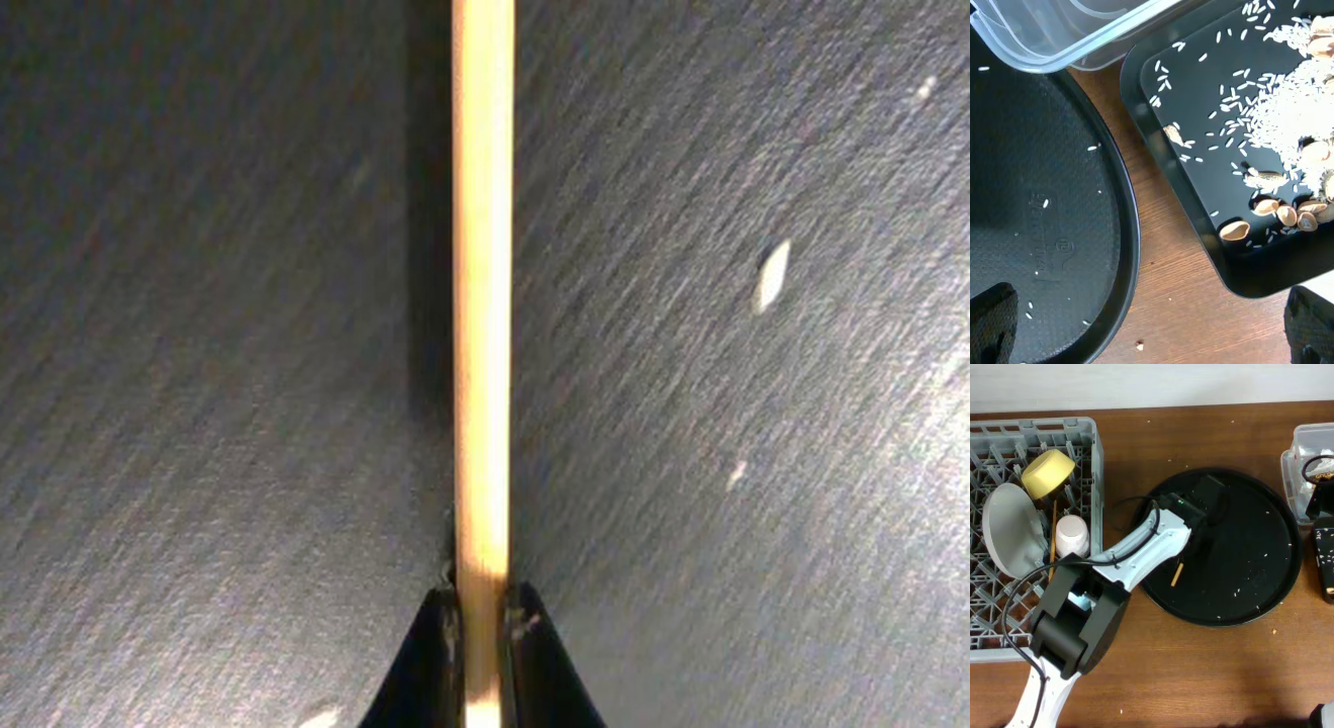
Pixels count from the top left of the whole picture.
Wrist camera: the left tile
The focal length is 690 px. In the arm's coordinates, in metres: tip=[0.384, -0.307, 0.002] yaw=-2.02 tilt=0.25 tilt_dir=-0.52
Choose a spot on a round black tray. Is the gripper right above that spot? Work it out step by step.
Round black tray: pixel (132, 316)
Spot straight below the gripper: (482, 608)
Gap right in the image ≈ -0.046 m
Gap up in the image ≈ 0.042 m
Image right, in the arm's axes = (cos(yaw), sin(yaw)) = (cos(-2.02), sin(-2.02)) = (-0.434, -0.901)
Image up, in the arm's axes = (-sin(yaw), cos(yaw)) = (0.901, -0.434)
Move = gap right * image right + gap up * image up = -0.046 * (-0.434, -0.901) + 0.042 * (0.901, -0.434) = (0.058, 0.023) m
Goal = tip + move = (0.384, -0.307) + (0.058, 0.023) = (0.442, -0.284) m
Distance to move = sqrt(0.058^2 + 0.023^2) = 0.062 m
Lined up (within 0.02 m)? 0.062 >= 0.02, so no
